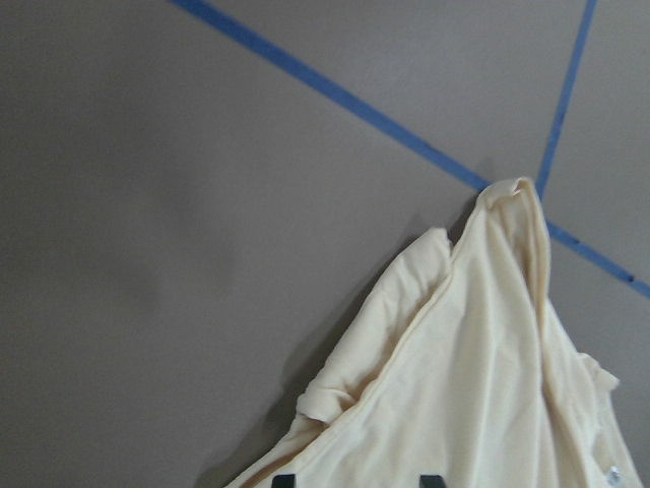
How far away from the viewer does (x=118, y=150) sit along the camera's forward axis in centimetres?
21.3

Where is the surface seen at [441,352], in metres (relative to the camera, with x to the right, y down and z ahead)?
(0.069, 0.062, 0.280)

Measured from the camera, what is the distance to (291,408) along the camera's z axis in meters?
0.253

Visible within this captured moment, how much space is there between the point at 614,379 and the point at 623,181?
0.155 m

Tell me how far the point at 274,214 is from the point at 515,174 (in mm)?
171

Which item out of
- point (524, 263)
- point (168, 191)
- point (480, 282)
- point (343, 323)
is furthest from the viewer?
point (524, 263)

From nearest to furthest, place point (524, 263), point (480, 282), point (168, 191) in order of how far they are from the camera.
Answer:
point (168, 191), point (480, 282), point (524, 263)

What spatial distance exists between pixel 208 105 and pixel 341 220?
9.2 cm

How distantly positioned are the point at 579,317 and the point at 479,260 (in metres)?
0.123

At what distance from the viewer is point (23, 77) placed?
0.196 metres

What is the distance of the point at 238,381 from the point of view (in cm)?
24.0

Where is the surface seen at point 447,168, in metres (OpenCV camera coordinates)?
(0.075, -0.049, 0.292)

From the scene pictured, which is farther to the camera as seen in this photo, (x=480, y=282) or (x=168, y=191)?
(x=480, y=282)

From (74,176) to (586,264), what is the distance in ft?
1.132

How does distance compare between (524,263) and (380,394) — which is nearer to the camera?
(380,394)

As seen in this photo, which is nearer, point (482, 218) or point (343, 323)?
point (343, 323)

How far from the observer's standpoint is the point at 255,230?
0.242m

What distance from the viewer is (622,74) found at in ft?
1.218

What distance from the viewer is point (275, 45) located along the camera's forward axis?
24.2 centimetres

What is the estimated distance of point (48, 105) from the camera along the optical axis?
20.0 centimetres

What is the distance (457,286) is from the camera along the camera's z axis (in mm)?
284

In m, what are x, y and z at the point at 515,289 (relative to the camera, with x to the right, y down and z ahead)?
(0.121, 0.027, 0.300)

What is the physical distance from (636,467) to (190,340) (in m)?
0.387
